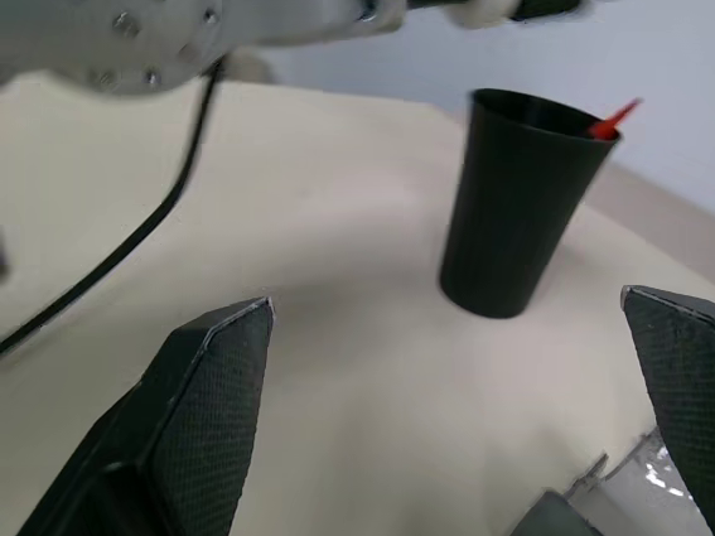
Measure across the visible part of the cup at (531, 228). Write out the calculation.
Real size ≈ 12.7 cm
Edges: (516, 315), (554, 102)
Apparent size = √((554 - 516)² + (315 - 102)²) = 216 px
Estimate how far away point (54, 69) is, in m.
0.121
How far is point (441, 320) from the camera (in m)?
0.278
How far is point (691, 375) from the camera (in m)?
0.078
